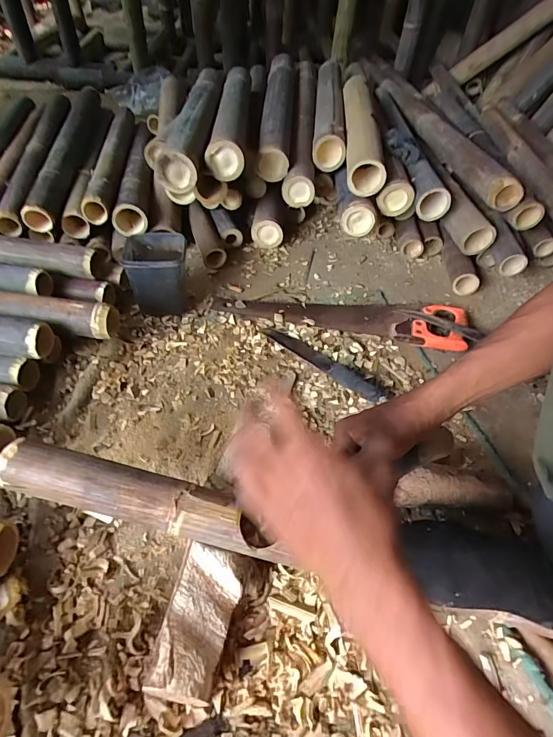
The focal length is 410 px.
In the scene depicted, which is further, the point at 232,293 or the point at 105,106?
the point at 105,106

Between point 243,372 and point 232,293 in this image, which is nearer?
point 243,372

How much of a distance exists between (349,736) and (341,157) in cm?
97.7

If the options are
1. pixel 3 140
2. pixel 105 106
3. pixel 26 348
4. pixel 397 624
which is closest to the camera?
pixel 397 624

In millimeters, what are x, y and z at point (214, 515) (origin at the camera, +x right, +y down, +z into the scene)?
(-70, 165, 454)

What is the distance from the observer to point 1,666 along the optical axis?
42.2cm

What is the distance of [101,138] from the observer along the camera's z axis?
1.09 m

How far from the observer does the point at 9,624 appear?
0.43 meters

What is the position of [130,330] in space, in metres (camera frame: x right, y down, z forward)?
(-0.271, -0.070, 0.752)

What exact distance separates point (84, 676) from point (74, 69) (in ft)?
6.09

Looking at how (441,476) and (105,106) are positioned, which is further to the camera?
(105,106)

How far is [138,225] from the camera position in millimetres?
867

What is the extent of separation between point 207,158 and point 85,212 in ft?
0.91

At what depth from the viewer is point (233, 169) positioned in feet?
2.55

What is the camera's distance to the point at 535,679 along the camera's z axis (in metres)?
0.45

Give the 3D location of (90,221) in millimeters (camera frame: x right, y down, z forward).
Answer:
(-383, -303, 835)

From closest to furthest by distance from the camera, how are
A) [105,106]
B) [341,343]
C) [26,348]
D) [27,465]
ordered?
[27,465]
[26,348]
[341,343]
[105,106]

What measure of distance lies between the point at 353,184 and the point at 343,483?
0.70 metres

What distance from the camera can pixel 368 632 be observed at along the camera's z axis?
0.803 feet

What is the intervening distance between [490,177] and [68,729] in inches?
41.97

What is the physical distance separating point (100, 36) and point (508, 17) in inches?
67.48

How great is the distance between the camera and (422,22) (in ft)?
4.61

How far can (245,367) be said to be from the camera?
718 millimetres
